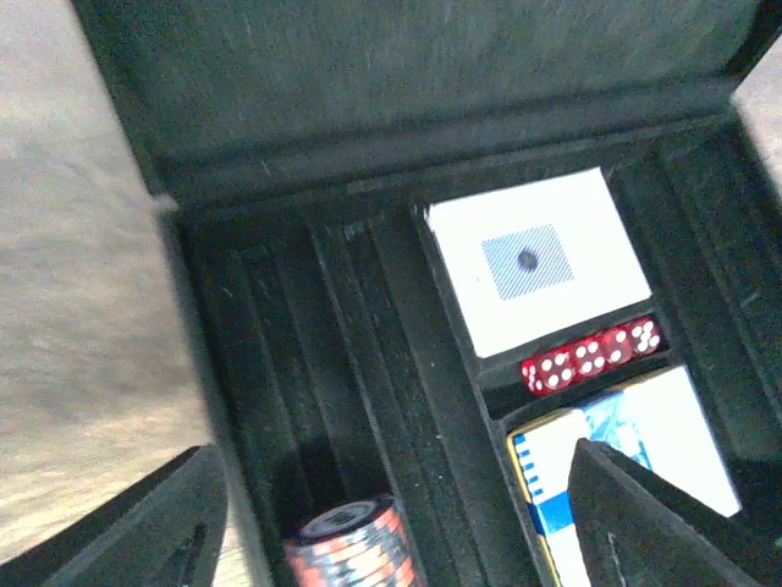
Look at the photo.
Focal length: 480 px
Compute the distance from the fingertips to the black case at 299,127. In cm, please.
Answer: approx. 13.0 centimeters
